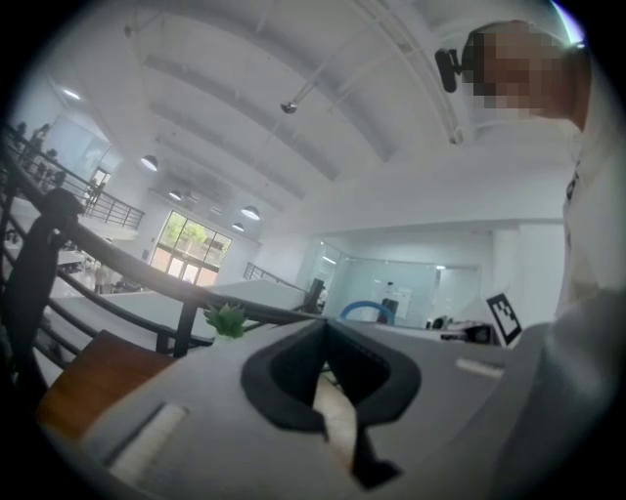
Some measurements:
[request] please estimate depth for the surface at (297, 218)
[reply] Roughly 4.27 m.
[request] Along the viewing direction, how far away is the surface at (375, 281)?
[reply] It's about 4.02 m away.
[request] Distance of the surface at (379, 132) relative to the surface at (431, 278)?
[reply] Somewhere around 3.26 m.
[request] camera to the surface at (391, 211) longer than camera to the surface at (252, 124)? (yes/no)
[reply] No
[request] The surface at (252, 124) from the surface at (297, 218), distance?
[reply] roughly 2.67 m
